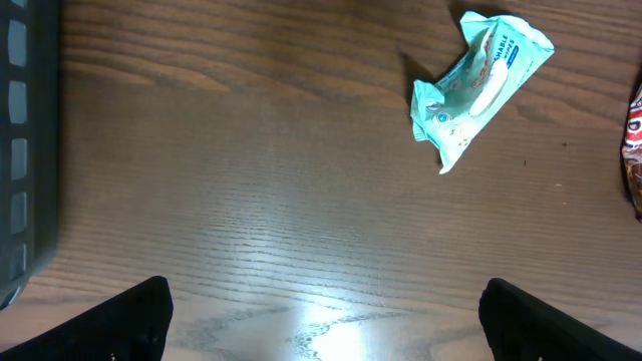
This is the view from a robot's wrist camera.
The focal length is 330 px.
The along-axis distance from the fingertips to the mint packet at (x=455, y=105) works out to 169 millimeters.
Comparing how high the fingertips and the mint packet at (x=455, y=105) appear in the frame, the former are lower.
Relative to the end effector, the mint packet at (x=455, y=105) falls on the right.
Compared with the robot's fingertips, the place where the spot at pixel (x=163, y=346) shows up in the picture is lower.
